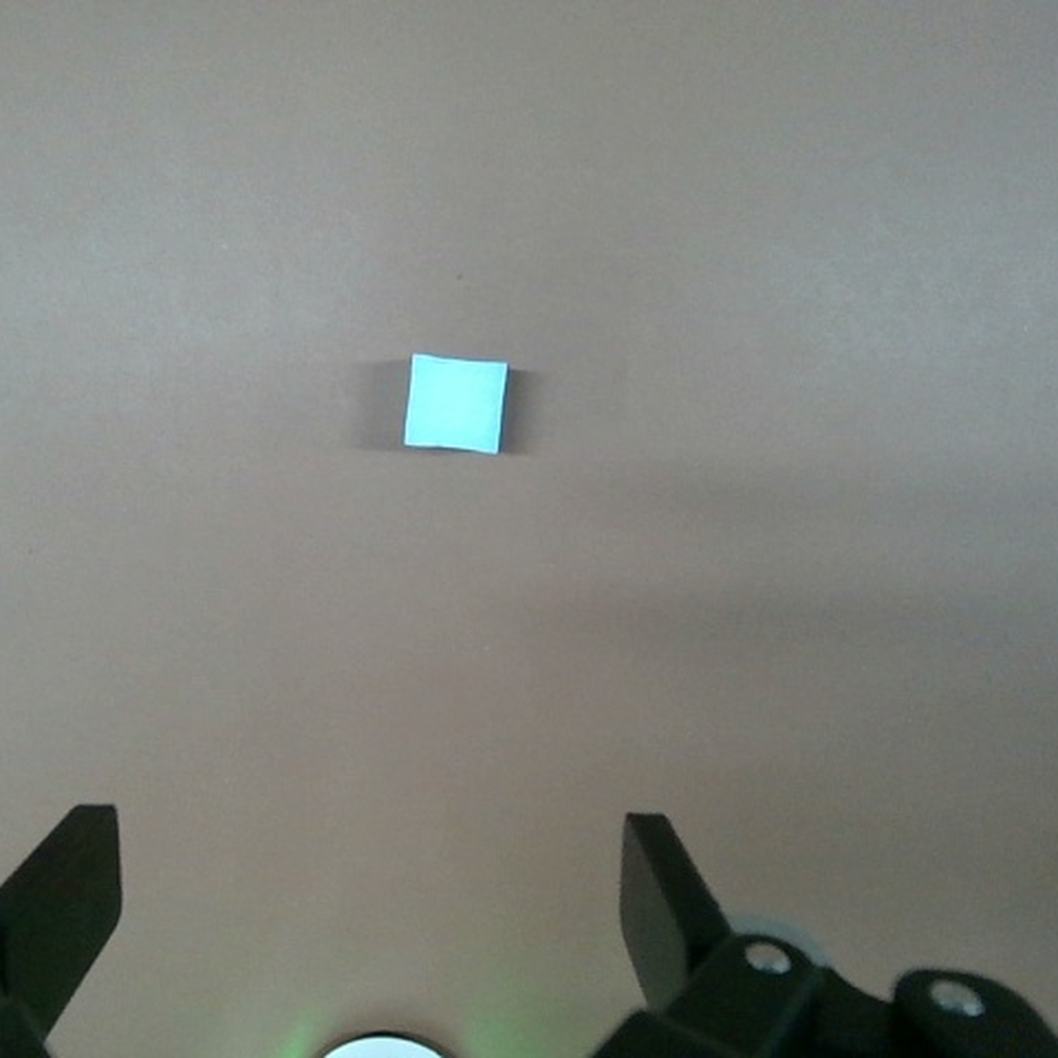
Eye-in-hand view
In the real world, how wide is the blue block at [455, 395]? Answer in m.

0.061 m

